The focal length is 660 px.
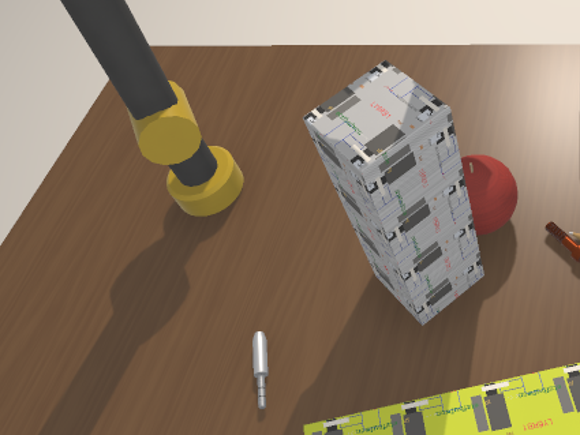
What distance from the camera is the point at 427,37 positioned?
1845 millimetres

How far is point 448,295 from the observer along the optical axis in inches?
21.61

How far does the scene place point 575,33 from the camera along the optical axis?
166.6cm

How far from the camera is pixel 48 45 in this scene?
8.042 feet

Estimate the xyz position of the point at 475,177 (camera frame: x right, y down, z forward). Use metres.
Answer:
(0.159, -0.034, 0.546)

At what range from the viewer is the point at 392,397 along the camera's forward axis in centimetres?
53.0

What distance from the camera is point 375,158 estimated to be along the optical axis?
1.315 feet

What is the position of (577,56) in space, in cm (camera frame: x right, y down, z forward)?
(31.0, -17.4, 67.6)

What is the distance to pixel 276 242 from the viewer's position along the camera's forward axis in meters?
0.667

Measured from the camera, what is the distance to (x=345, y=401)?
0.542 metres

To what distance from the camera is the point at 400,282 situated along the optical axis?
518mm
